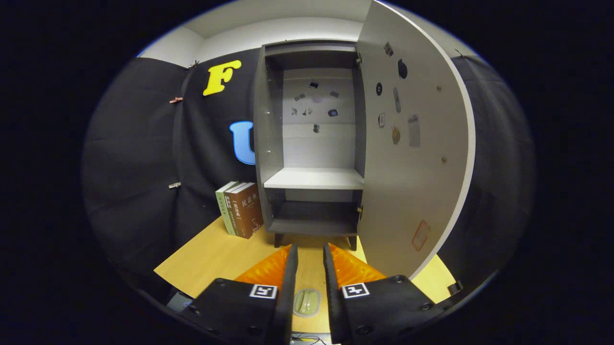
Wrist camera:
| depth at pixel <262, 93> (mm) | 440 |
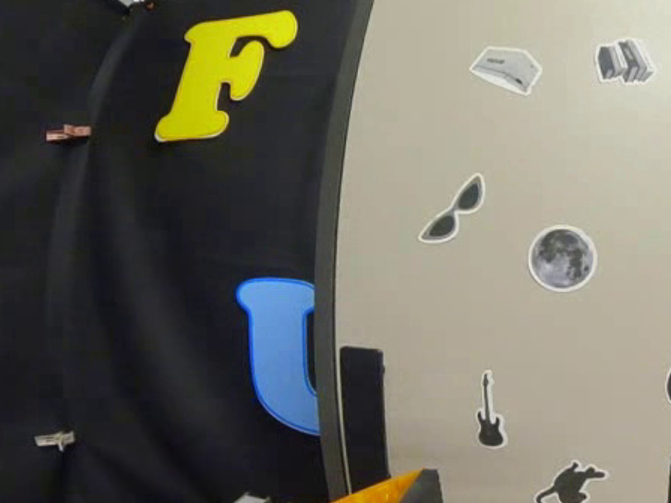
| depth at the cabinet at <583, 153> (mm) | 291 |
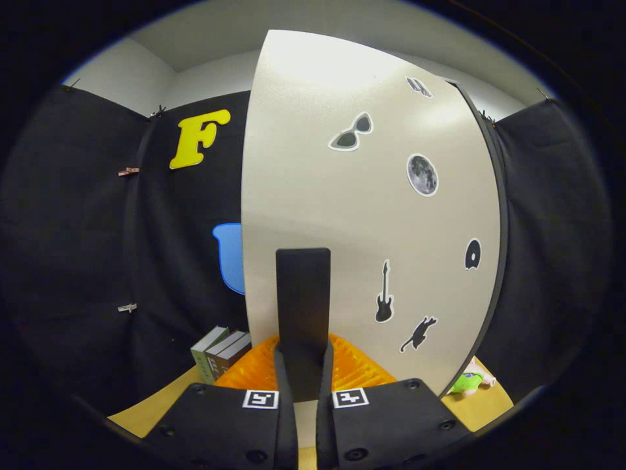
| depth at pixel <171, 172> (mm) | 826 |
